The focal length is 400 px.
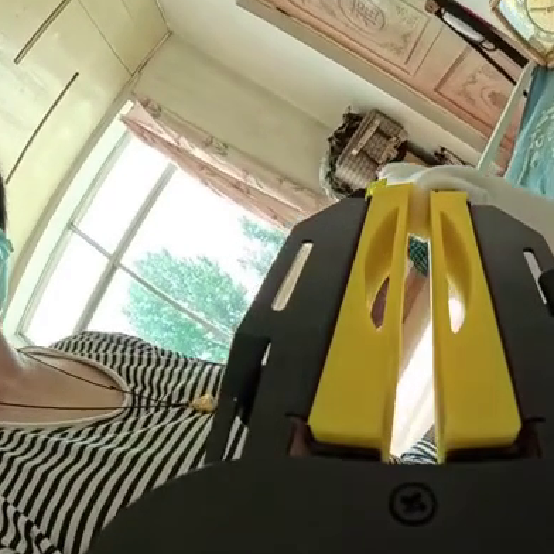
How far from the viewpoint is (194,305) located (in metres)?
3.592

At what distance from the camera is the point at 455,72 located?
1718mm

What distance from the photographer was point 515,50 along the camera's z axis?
1.211 metres

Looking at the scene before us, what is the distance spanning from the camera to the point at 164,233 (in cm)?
362.3

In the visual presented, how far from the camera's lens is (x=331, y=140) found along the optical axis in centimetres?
261.2

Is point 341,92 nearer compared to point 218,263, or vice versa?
point 341,92

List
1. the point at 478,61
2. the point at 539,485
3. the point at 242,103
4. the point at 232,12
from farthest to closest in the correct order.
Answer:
1. the point at 242,103
2. the point at 232,12
3. the point at 478,61
4. the point at 539,485

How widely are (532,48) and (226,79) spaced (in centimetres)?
272.8

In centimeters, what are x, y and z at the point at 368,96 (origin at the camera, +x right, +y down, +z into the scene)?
(54.8, -116.2, 236.2)

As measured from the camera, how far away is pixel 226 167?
3234 millimetres

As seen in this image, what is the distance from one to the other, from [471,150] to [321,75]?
1.140 meters

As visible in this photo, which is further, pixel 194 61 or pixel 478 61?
pixel 194 61

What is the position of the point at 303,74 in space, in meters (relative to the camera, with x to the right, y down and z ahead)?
(0.123, -1.423, 2.620)

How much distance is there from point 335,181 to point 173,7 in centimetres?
199.9

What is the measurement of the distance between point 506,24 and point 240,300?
114.87 inches

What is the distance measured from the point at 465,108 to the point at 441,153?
0.489 m

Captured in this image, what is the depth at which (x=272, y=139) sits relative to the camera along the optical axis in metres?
3.231

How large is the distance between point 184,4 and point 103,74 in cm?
88.0

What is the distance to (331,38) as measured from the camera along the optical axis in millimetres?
2158

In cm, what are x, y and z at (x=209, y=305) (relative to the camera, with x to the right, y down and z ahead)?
(-59.0, 25.5, 356.8)

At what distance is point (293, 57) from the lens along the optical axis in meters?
2.461

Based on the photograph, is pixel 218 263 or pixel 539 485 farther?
pixel 218 263

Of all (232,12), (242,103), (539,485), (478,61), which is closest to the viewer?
(539,485)
